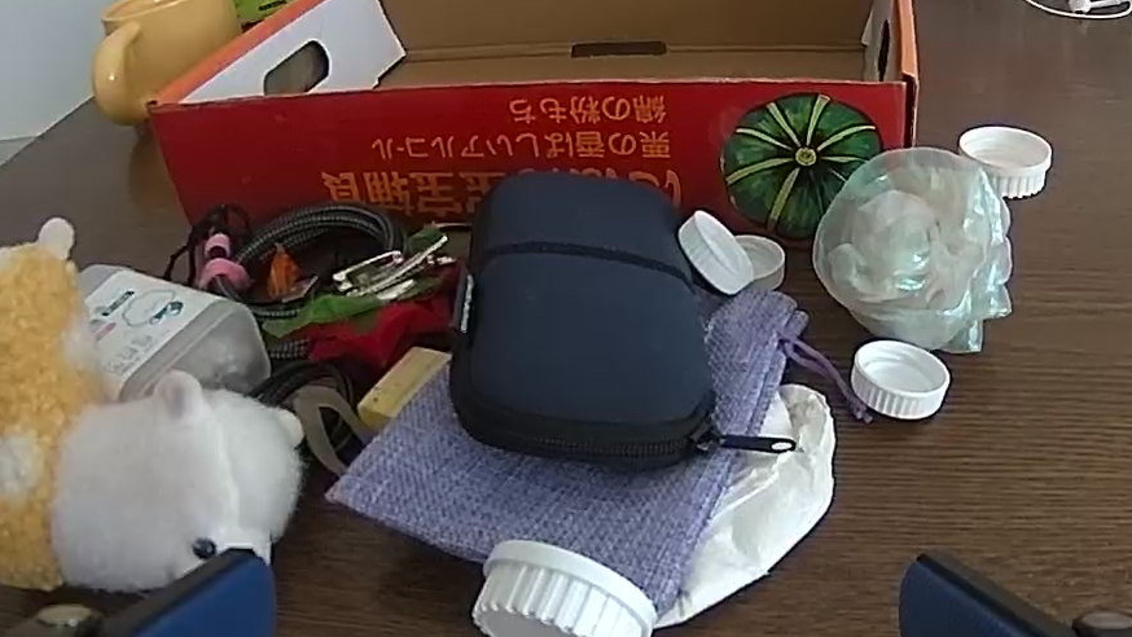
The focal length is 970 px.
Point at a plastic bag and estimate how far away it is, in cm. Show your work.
Pixel: (915, 253)
Edges: (912, 149), (912, 342)
Apparent size = 342 - 149 = 193 px
Actual size ≈ 6.0 cm
Depth = focal length · actual size / apparent size = 970 · 6.0 / 193 = 30.2 cm
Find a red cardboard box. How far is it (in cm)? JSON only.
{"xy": [785, 106], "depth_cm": 32.9}
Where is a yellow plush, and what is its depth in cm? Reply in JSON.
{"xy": [1, 339], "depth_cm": 24.1}
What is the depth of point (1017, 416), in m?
0.276
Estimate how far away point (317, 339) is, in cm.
31.6
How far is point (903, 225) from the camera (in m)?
0.279
